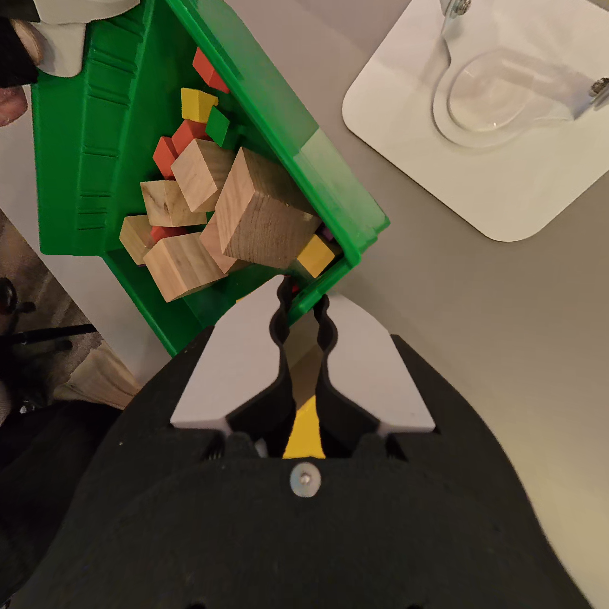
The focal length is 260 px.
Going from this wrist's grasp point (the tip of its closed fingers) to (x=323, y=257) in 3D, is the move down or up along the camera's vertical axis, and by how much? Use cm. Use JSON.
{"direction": "up", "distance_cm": 1.8}

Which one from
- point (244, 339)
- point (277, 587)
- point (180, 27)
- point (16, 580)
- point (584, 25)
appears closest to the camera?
point (277, 587)

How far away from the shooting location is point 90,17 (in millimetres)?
133

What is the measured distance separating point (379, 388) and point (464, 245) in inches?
9.14

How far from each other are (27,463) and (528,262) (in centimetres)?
62.4

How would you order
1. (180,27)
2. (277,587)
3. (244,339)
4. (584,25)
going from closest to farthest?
(277,587) < (244,339) < (180,27) < (584,25)

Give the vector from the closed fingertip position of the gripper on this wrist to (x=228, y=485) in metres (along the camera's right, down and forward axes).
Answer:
(-0.015, 0.044, -0.095)

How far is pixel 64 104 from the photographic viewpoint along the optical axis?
17.0 cm

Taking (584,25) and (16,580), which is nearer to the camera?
(584,25)

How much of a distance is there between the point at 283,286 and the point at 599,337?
283 millimetres

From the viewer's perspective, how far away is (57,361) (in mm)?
1592

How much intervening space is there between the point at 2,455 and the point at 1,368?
187.2cm

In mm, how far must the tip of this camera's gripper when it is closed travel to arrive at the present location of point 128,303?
371

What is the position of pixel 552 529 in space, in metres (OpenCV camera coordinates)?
(0.233, 0.212, 0.240)

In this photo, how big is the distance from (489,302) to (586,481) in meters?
0.178

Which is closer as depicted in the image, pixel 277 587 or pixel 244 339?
pixel 277 587

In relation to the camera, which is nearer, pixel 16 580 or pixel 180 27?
pixel 180 27

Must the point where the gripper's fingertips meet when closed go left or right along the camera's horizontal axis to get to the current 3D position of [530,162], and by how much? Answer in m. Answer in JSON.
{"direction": "right", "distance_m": 0.194}

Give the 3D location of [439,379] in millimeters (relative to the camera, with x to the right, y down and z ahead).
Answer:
(40, 22, 75)

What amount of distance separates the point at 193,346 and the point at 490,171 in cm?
28.4

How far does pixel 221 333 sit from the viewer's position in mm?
91

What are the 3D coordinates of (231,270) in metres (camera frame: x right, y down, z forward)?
(-0.060, -0.028, 0.209)

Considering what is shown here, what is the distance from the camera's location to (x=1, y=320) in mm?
1737

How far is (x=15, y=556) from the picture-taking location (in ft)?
0.885

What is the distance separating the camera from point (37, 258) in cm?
156.3

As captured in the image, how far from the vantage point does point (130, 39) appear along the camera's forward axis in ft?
0.526

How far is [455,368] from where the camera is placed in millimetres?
256
